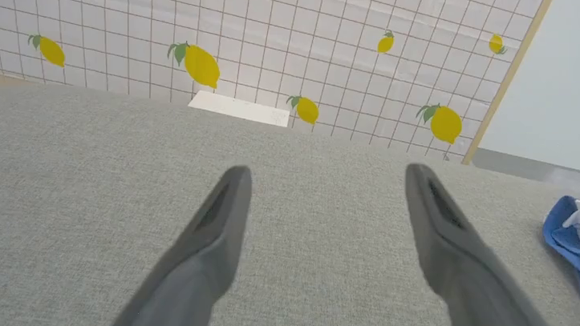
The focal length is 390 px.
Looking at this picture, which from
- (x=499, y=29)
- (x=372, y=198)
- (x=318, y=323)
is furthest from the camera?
(x=499, y=29)

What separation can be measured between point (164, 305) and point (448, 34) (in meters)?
0.872

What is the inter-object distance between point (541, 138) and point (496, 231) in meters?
0.937

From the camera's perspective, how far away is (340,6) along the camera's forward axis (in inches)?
31.24

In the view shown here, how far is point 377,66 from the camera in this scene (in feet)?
2.805

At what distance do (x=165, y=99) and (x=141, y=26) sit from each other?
0.560 feet

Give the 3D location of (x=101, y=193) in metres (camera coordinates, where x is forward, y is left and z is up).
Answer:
(0.277, 0.131, -0.021)

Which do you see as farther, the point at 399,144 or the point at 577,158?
the point at 577,158

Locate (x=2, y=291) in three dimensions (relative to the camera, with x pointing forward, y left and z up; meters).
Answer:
(0.206, 0.148, -0.066)

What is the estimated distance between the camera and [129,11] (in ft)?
2.748

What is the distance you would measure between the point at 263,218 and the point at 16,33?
0.915 m

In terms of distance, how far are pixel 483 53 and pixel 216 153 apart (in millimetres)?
718

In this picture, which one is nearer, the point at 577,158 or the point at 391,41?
the point at 391,41

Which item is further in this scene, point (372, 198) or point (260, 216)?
point (372, 198)

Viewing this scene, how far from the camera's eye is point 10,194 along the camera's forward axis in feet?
0.869

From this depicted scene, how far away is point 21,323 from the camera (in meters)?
0.194

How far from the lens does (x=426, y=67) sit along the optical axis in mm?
847

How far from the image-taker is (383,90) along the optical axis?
2.903 ft

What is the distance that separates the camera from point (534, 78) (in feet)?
3.196

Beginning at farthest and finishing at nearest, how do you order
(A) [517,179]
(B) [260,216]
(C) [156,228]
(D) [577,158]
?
(D) [577,158] → (A) [517,179] → (B) [260,216] → (C) [156,228]

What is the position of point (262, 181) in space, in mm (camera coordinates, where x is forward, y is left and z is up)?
(319, 22, -14)

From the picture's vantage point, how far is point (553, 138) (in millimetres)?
1069

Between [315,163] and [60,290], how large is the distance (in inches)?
8.68
